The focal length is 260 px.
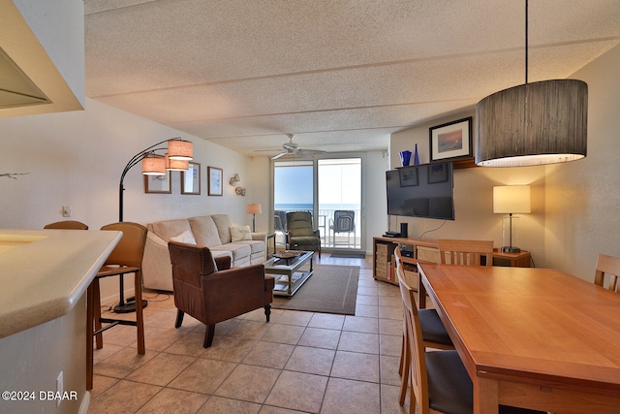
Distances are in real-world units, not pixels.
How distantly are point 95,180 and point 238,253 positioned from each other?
2088mm

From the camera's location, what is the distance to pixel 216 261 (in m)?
2.46

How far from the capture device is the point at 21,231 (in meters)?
1.71

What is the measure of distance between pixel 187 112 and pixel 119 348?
2.80 m

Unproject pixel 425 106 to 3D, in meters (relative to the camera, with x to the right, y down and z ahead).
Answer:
(1.46, -1.27, 3.28)

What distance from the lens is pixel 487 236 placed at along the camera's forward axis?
3439 mm

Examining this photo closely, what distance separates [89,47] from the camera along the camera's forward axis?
2.00 meters

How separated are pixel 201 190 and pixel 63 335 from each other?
13.7 feet

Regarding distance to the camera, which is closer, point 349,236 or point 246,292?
point 246,292

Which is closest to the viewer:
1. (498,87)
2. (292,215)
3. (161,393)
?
(161,393)

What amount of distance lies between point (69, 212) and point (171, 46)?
7.06 feet

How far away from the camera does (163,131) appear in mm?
4090

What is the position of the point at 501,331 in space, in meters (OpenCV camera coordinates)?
(0.73, 0.47, 0.99)

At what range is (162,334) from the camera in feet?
8.07

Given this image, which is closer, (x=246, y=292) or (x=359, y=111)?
(x=246, y=292)

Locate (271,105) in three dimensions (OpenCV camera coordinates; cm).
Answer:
(-48, -127, 324)

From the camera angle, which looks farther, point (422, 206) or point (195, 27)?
point (422, 206)

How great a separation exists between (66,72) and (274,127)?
3046 mm

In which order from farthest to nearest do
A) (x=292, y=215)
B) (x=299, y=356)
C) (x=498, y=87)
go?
(x=292, y=215), (x=498, y=87), (x=299, y=356)

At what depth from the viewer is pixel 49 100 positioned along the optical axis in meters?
1.52

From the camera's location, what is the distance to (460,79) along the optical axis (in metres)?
2.56

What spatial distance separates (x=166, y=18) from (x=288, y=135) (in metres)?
3.03

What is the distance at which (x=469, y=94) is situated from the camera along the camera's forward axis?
2.93 m
